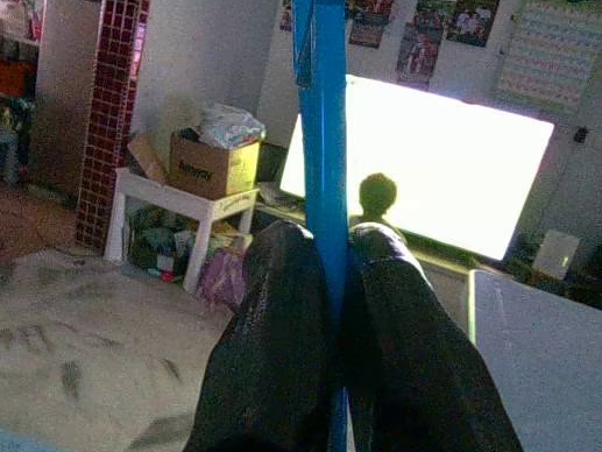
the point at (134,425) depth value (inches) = 46
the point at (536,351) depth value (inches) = 18
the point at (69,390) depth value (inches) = 48
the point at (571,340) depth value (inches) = 21
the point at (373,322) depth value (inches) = 3
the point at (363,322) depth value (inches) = 3
